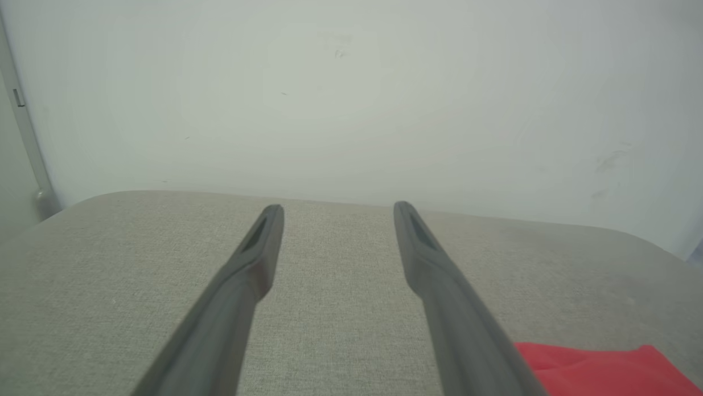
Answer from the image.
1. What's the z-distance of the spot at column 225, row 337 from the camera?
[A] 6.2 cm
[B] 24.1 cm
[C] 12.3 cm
A
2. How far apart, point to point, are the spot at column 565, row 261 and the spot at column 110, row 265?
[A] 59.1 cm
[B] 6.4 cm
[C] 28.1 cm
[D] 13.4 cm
A
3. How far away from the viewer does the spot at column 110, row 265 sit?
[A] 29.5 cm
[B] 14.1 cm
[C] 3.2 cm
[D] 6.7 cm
A
